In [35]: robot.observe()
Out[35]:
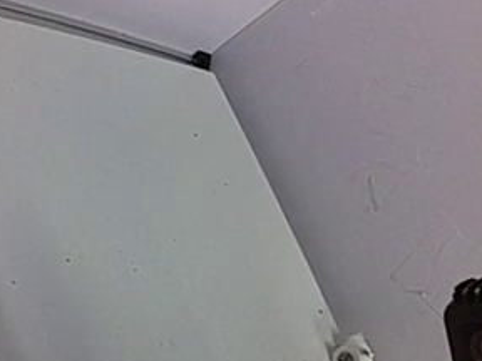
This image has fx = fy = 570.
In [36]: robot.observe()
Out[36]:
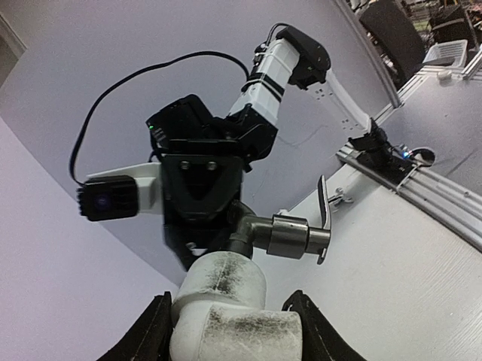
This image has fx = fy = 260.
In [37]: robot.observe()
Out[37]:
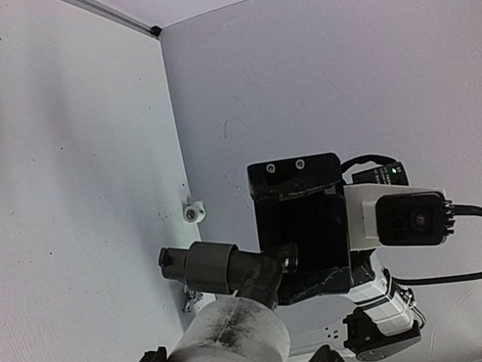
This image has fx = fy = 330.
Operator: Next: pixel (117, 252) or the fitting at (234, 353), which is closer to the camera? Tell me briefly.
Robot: That would be the fitting at (234, 353).
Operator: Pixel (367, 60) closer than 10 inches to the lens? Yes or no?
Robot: no
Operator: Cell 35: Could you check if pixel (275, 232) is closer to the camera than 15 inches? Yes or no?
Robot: no
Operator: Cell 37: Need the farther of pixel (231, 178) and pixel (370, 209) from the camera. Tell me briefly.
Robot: I'd go with pixel (231, 178).
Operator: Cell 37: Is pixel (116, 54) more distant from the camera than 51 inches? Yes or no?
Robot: no
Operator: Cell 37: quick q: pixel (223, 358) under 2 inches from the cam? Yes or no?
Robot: no
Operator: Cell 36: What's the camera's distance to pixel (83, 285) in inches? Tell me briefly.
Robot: Depth: 21.4 inches.
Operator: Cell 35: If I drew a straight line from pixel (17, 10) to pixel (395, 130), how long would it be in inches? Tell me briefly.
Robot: Looks like 18.5 inches.
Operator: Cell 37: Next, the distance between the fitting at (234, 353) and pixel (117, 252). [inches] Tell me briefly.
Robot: About 18.6 inches, straight-line.
